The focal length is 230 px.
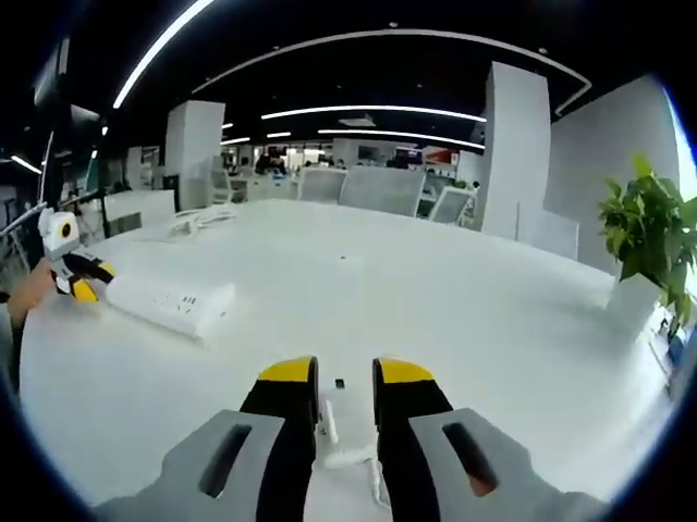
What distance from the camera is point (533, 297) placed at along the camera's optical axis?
1.156 ft

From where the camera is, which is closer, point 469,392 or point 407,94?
point 469,392

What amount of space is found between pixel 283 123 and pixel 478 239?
5.214 m

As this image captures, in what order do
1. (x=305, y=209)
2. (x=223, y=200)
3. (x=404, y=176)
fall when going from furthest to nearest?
(x=223, y=200), (x=404, y=176), (x=305, y=209)

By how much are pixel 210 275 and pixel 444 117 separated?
16.693 ft

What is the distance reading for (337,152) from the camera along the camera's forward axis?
460.8 centimetres

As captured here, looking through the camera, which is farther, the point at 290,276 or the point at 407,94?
the point at 407,94

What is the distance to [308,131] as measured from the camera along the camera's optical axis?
4.499 m

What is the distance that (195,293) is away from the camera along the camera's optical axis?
21.6 centimetres

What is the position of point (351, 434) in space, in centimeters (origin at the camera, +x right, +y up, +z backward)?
(0.3, -12.8, -13.3)

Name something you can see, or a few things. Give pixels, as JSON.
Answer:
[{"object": "thin white cable", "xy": [346, 455]}]

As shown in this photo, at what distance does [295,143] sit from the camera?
459.0 centimetres

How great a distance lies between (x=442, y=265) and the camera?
1.495 ft

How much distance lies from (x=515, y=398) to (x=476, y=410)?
5.6 cm

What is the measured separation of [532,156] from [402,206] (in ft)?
6.563

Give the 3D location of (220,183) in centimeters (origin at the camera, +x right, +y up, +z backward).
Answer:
(-190.2, 115.2, -295.7)

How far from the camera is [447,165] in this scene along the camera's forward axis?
13.440ft

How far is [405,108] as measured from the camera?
142.13 inches
